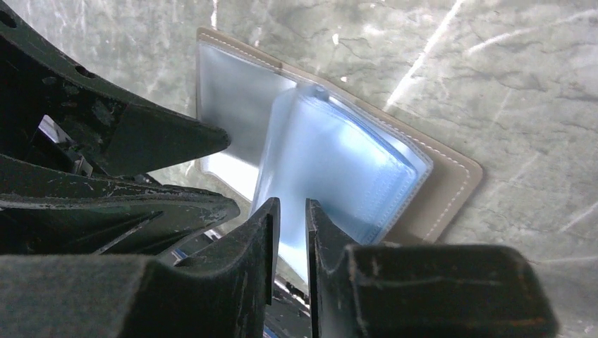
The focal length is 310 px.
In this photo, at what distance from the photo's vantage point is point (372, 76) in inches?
5.16

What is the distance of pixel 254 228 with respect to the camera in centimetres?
10.3

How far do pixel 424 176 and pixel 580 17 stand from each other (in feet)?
0.22

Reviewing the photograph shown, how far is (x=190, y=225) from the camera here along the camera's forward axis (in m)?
0.15

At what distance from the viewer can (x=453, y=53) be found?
0.361 ft

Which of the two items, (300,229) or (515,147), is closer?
(515,147)

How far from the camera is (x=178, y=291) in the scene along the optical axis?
0.137 ft

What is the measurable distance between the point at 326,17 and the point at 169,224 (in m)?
0.12

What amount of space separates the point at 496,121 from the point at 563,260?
0.06 metres

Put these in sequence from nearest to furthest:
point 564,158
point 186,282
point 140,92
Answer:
point 186,282 → point 564,158 → point 140,92

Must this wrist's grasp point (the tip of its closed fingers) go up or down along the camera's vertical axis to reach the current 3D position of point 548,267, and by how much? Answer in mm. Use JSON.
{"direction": "down", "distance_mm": 19}

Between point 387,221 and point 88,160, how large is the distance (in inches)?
6.56

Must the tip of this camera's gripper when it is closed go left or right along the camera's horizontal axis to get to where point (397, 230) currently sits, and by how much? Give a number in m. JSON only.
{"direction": "right", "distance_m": 0.051}

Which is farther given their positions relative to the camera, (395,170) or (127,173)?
(127,173)

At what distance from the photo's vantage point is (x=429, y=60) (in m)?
0.12

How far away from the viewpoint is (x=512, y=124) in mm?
106

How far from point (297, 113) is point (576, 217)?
0.376ft

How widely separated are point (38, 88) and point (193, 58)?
87mm

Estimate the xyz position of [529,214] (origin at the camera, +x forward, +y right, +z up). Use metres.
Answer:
(0.111, 0.083, -0.017)

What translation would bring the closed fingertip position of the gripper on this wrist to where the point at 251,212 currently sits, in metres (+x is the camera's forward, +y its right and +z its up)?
(0.065, -0.031, -0.013)

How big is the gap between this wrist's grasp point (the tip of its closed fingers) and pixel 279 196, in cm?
2.4

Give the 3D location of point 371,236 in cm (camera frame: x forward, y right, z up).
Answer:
(14.2, 3.1, -3.2)

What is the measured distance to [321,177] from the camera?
150 mm

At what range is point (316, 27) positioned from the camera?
0.14m

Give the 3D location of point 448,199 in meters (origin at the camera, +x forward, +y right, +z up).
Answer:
(0.128, 0.060, -0.013)

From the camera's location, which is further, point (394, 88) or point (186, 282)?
point (394, 88)

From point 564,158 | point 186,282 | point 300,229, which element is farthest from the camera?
point 300,229
